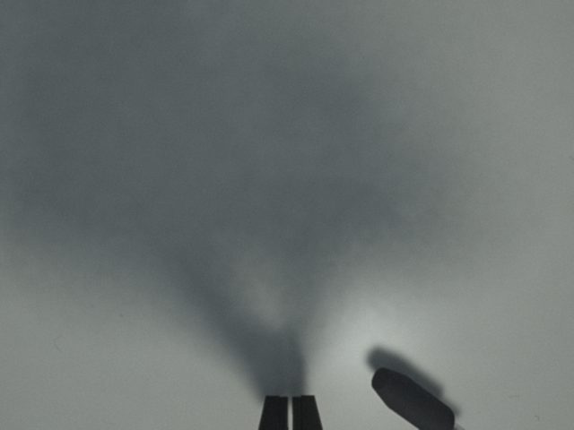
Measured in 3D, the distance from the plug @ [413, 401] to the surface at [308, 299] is 41 millimetres.
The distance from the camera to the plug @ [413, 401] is 102 millimetres.
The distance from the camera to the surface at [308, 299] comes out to 104 millimetres.
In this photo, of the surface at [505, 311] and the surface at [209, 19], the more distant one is the surface at [505, 311].
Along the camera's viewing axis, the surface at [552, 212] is 94 millimetres out.
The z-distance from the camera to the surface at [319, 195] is 94 millimetres.
